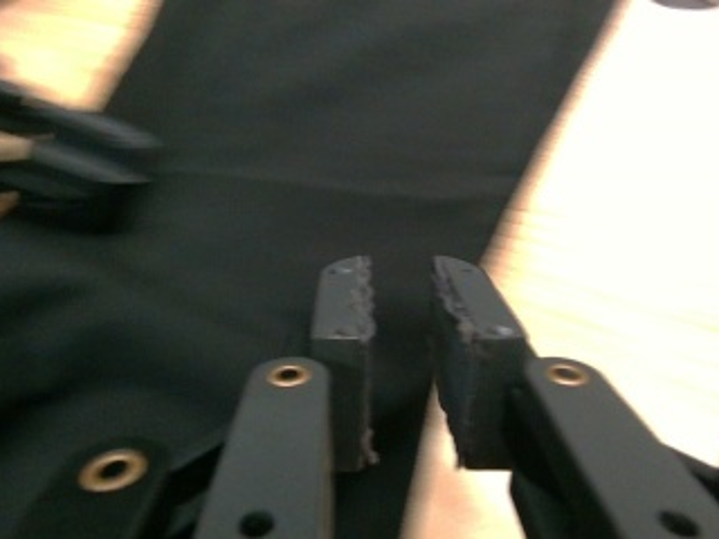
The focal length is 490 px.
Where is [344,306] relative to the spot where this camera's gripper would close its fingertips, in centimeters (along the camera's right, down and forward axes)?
(-1.1, 0.0, -2.4)

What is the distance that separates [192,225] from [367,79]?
0.341ft

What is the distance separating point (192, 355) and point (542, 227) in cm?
13.1

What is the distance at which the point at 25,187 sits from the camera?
0.158 m

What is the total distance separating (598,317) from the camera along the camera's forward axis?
0.151 metres

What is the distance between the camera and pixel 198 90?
0.779 feet

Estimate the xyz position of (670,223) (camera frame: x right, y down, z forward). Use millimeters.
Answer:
(106, -16, 166)

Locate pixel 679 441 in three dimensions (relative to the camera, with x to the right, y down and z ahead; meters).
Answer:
(0.084, 0.045, 0.128)

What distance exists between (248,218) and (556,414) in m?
0.160

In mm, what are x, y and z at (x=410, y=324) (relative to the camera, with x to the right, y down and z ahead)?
(16, 18, 157)

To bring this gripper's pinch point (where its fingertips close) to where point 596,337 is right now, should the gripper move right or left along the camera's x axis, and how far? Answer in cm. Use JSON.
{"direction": "right", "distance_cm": 6.3}

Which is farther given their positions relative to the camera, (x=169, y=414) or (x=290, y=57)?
(x=290, y=57)

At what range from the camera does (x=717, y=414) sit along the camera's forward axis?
0.130 meters

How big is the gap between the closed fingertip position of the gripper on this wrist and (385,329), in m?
0.045

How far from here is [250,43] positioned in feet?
0.833

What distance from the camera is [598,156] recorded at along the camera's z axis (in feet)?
0.612

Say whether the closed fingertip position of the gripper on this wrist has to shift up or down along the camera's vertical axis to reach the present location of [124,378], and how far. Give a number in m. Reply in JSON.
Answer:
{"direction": "down", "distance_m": 0.031}

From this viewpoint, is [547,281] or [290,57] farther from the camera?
[290,57]

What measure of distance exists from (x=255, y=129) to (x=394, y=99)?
6.3 cm

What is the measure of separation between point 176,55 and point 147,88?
2.8 cm

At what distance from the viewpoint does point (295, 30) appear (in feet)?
0.836

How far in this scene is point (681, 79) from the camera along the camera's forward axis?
20.3cm

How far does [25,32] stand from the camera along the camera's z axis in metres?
0.292

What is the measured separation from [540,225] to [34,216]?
0.187 metres

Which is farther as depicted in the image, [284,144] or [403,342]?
[284,144]
